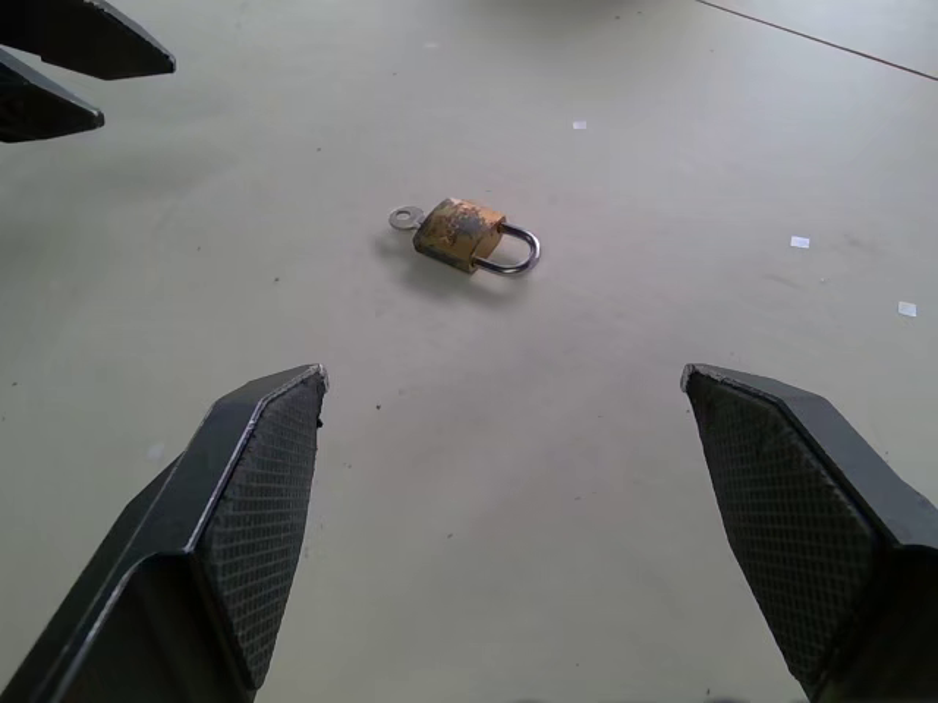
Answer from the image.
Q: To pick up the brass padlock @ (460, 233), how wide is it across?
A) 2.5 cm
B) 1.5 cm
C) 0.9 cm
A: A
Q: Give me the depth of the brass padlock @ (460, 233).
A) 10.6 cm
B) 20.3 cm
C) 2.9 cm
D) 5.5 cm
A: B
